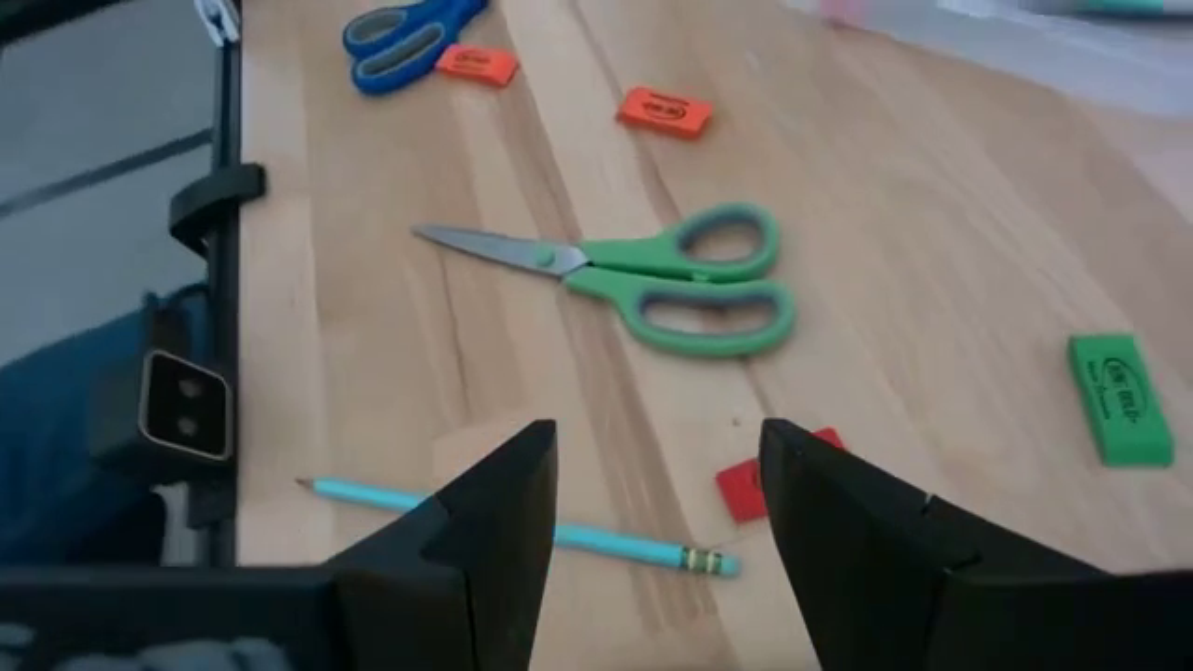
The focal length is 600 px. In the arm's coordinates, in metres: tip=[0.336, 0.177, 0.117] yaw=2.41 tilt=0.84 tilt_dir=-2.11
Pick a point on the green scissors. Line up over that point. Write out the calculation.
Green scissors: pixel (640, 273)
Spot straight below the gripper: (702, 541)
Offset right in the image ≈ -0.019 m
Offset up in the image ≈ 0.115 m
Image right, in the arm's axes = (cos(yaw), sin(yaw)) = (cos(2.41), sin(2.41)) = (-0.744, 0.668)
Image up, in the arm's axes = (-sin(yaw), cos(yaw)) = (-0.668, -0.744)
Move = offset right × image right + offset up × image up = -0.019 × (-0.744, 0.668) + 0.115 × (-0.668, -0.744) = (-0.063, -0.098) m
New position = tip + move = (0.336, 0.177) + (-0.063, -0.098) = (0.273, 0.079) m
Distance to move = √((-0.063)² + (-0.098)²) = 0.117 m
Lined up before the move (within 0.02 m)? 0.117 ≥ 0.02, so no
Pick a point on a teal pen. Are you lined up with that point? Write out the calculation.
Teal pen: pixel (673, 556)
Spot straight below the gripper: (702, 541)
Offset right in the image ≈ -0.010 m
Offset up in the image ≈ -0.006 m
Image right, in the arm's axes = (cos(yaw), sin(yaw)) = (cos(2.41), sin(2.41)) = (-0.744, 0.668)
Image up, in the arm's axes = (-sin(yaw), cos(yaw)) = (-0.668, -0.744)
Move = offset right × image right + offset up × image up = -0.010 × (-0.744, 0.668) + (-0.006) × (-0.668, -0.744) = (0.011, -0.002) m
New position = tip + move = (0.336, 0.177) + (0.011, -0.002) = (0.347, 0.175) m
Distance to move = √(0.011² + (-0.002)²) = 0.011 m
Lined up (within 0.02 m)? 0.011 < 0.02, so yes
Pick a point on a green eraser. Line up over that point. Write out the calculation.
Green eraser: pixel (1128, 425)
Spot straight below the gripper: (702, 541)
Offset right in the image ≈ 0.149 m
Offset up in the image ≈ 0.033 m
Image right, in the arm's axes = (cos(yaw), sin(yaw)) = (cos(2.41), sin(2.41)) = (-0.744, 0.668)
Image up, in the arm's axes = (-sin(yaw), cos(yaw)) = (-0.668, -0.744)
Move = offset right × image right + offset up × image up = 0.149 × (-0.744, 0.668) + 0.033 × (-0.668, -0.744) = (-0.133, 0.075) m
New position = tip + move = (0.336, 0.177) + (-0.133, 0.075) = (0.203, 0.252) m
Distance to move = √((-0.133)² + 0.075²) = 0.153 m
Lined up before the move (within 0.02 m)? 0.153 ≥ 0.02, so no
